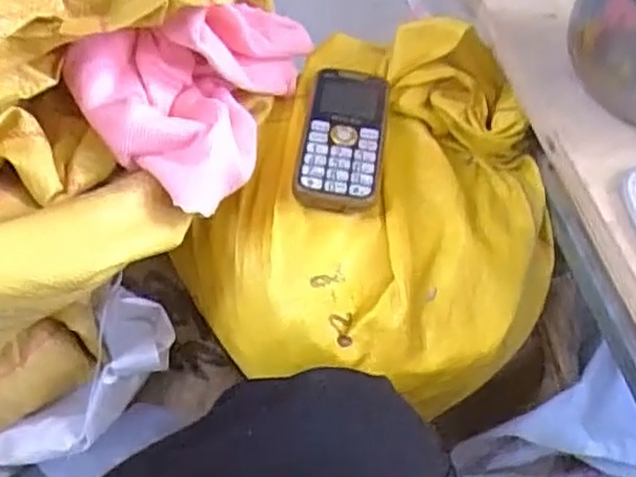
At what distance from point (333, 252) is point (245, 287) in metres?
0.07

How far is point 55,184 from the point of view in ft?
1.42

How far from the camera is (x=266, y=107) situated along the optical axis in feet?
1.76

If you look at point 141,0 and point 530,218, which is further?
point 530,218

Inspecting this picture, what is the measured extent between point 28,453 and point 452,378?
11.97 inches

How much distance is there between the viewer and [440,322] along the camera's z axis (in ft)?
1.53

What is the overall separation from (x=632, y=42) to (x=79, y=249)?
1.272 ft

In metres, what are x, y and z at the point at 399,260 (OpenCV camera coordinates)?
(0.056, 0.015, 0.475)

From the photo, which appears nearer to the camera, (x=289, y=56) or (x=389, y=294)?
(x=389, y=294)

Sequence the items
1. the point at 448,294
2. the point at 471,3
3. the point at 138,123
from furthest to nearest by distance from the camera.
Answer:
the point at 471,3 → the point at 448,294 → the point at 138,123

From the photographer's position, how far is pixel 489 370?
0.49m

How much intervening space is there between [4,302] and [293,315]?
17.6 centimetres

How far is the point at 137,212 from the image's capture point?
436 mm

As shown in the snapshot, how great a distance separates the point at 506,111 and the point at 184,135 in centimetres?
26.6

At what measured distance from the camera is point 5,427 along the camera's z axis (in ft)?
1.61

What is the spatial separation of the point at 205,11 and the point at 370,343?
246 mm

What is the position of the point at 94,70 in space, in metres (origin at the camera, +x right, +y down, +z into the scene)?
(-0.150, -0.112, 0.465)

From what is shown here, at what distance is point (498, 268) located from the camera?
49.4 centimetres

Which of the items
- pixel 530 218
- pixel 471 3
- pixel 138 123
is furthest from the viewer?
pixel 471 3

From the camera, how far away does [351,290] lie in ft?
1.51

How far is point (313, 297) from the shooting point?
0.46 m

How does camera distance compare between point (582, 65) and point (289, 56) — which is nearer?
point (582, 65)

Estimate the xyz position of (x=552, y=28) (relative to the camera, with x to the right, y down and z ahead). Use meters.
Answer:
(0.197, -0.176, 0.584)
